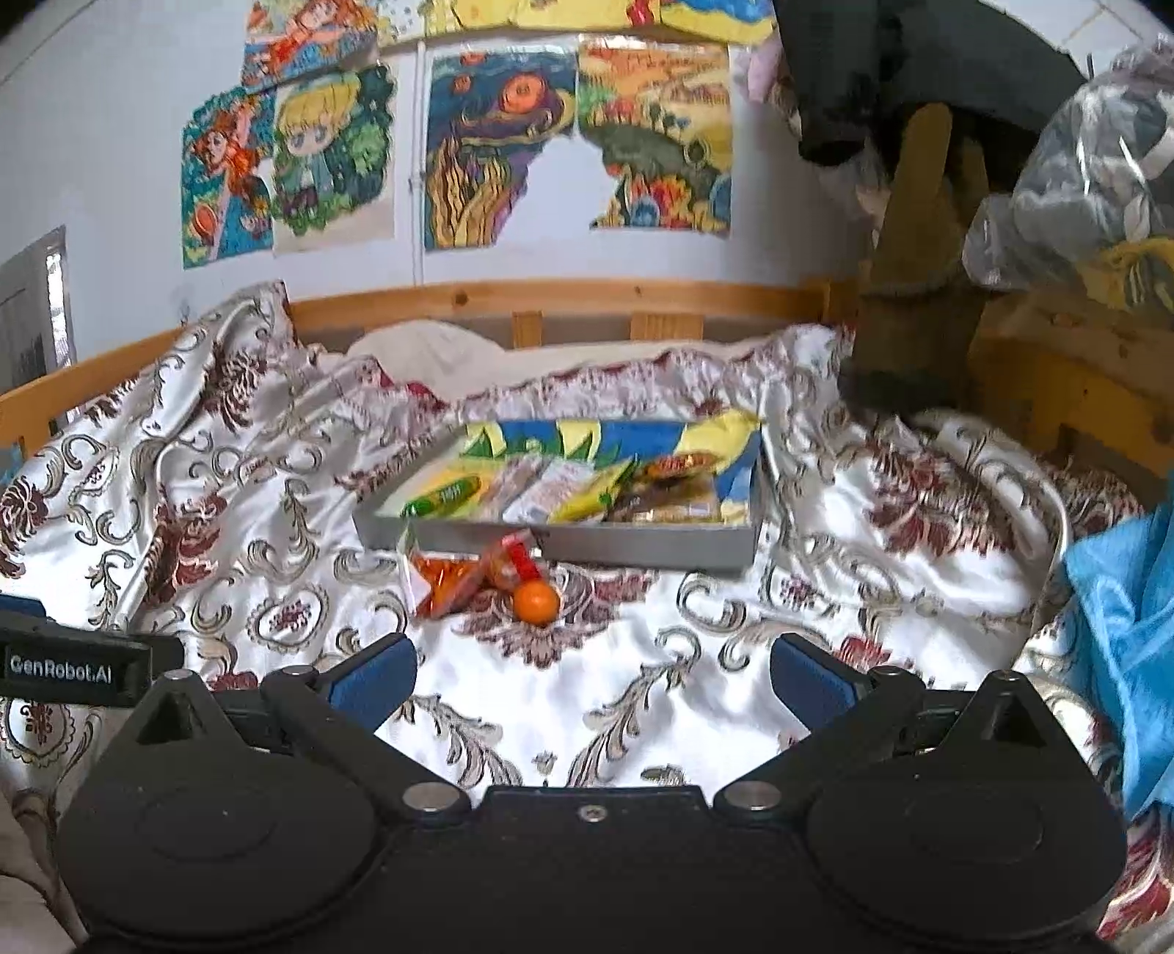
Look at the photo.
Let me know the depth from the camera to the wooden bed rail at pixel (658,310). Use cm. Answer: 84.6 cm
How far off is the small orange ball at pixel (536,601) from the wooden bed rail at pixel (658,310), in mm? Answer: 615 mm
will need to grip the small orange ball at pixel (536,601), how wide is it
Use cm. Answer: 3.5 cm
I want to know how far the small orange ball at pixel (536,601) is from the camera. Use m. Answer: 0.391 m
